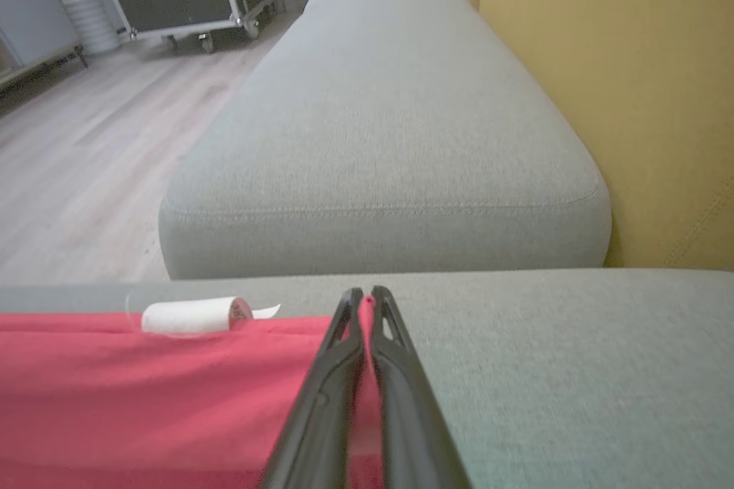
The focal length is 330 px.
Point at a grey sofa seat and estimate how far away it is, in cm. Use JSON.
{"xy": [387, 158], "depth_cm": 38.1}
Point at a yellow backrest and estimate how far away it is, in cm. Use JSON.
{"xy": [665, 73], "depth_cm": 32.0}
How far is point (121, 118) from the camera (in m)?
1.482
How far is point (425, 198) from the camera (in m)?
0.356
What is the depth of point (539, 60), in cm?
60.3
